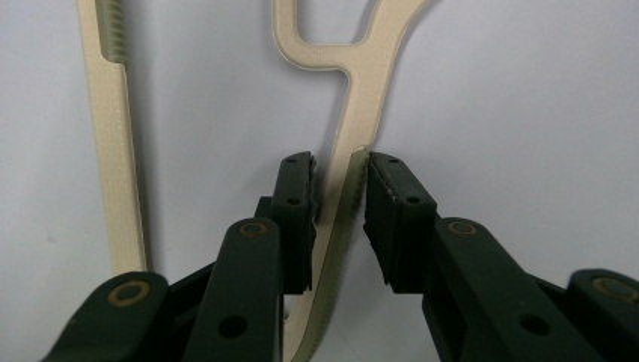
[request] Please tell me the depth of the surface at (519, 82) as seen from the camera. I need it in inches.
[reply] 4 in
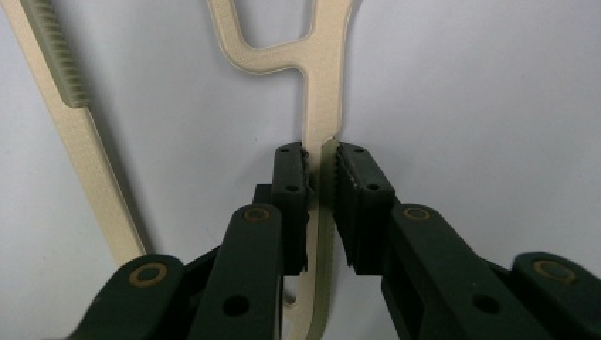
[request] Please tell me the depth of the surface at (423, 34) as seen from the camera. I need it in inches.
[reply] 4 in
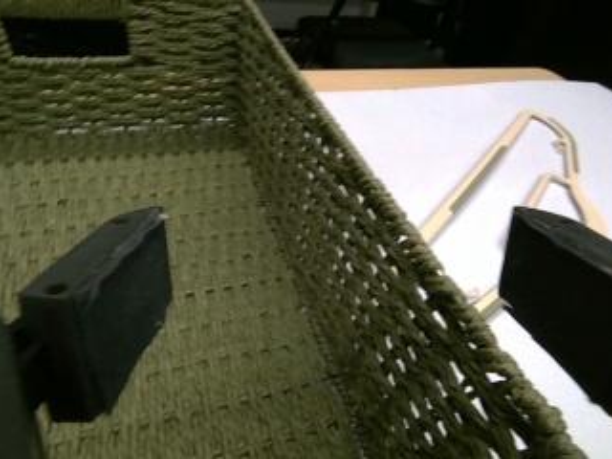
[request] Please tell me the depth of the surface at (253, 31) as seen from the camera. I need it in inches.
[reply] 12 in
